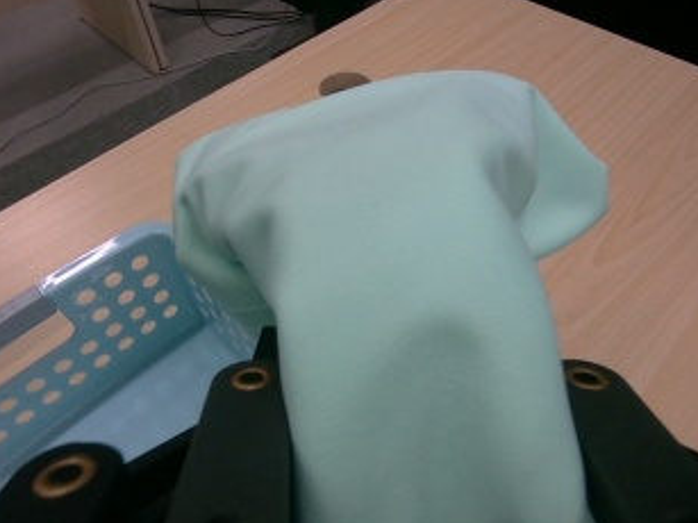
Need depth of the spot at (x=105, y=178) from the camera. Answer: roughly 39.1cm
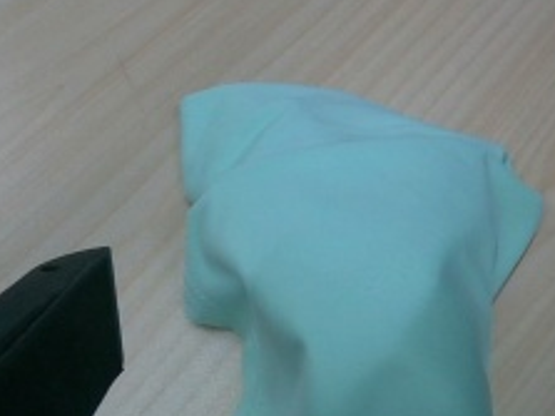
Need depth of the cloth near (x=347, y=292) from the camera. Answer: roughly 12.1cm
